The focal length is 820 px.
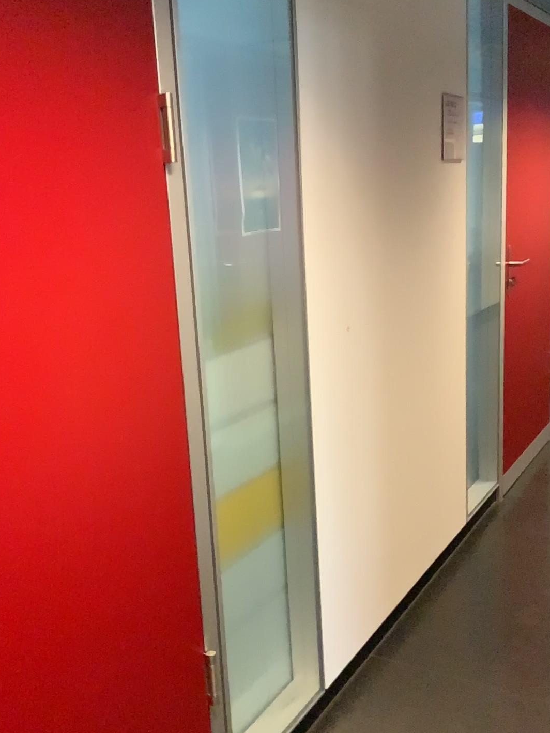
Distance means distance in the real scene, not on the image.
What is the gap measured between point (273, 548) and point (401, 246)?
102cm

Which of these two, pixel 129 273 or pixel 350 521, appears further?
pixel 350 521

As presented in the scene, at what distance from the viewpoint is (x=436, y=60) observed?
2.71 metres

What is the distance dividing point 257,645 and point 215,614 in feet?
1.44

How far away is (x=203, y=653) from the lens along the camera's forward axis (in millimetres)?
1759

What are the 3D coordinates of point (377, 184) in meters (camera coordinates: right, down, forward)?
(0.29, -0.52, 2.36)

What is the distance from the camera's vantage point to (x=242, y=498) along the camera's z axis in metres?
2.09

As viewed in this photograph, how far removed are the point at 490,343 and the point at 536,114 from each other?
3.89 ft

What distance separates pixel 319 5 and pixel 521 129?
1919mm

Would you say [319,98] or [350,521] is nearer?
[319,98]

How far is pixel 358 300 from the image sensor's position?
2.28 m

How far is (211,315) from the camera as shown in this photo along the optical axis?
74.6 inches

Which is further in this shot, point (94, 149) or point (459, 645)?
point (459, 645)

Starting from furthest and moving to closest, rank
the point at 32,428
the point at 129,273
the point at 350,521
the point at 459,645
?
the point at 459,645, the point at 350,521, the point at 129,273, the point at 32,428

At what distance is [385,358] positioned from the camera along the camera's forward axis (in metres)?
2.51

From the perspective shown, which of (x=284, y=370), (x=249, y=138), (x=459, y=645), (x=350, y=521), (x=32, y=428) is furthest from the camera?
(x=459, y=645)

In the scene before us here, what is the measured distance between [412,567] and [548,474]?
1442mm

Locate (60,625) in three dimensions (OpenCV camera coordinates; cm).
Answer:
(-36, 44, 137)

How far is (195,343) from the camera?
5.77 feet

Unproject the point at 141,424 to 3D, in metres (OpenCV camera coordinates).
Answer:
(-0.25, 0.11, 1.53)

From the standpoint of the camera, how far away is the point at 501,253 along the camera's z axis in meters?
3.46

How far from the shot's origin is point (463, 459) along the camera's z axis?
3.25 metres

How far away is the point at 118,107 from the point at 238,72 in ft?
1.82
